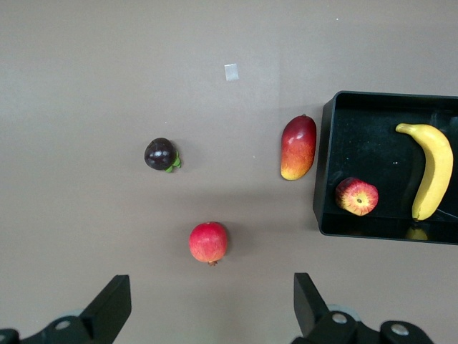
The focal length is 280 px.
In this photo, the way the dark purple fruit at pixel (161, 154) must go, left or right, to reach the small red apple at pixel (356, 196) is right.
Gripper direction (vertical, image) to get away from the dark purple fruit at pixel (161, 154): down.
